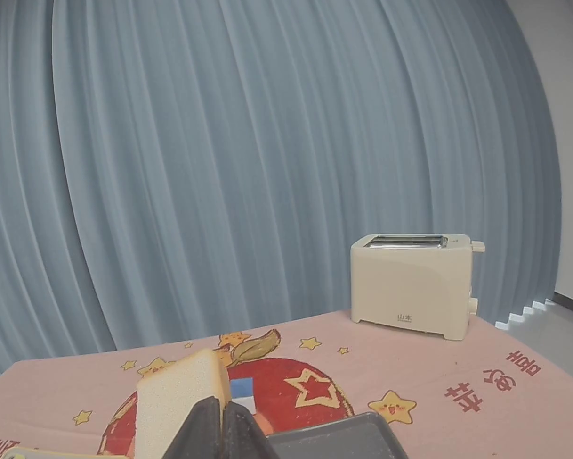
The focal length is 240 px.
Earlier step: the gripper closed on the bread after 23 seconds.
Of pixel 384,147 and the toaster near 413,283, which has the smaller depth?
the toaster near 413,283
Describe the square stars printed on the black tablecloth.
The tablecloth is pink rather than black, and its stars are five-pointed, not square.
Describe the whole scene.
A table with a pink patterned cloth stands in front of a long pleated curtain, with a two-slot style toaster near its far edge. In the foreground, a slice of bread is by the dark gripper, next to a dark grey tray.
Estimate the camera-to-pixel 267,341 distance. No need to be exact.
46cm
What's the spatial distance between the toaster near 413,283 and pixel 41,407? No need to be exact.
74cm
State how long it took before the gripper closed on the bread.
23 seconds
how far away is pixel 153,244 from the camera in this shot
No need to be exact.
92cm
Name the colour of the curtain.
The curtain is greyish blue.
